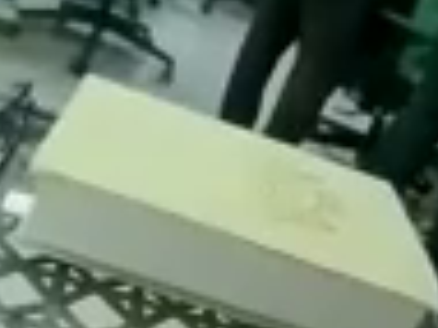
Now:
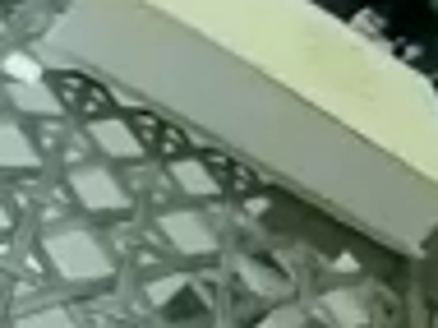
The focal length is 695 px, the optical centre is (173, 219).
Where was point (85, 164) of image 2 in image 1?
out of view
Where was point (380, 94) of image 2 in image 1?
[341, 218]
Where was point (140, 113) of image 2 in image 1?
[116, 283]
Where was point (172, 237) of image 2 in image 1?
out of view
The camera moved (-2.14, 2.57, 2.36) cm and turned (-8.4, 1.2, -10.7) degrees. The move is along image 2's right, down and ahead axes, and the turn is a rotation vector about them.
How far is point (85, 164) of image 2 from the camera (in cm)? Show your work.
Match in image 1: out of view, so can't triangulate
Depth by eye ≈ 28.7 cm
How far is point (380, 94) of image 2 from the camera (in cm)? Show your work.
Match in image 1: (341, 218)
Lens distortion: too large to triangulate
Depth by eye ≈ 36.2 cm
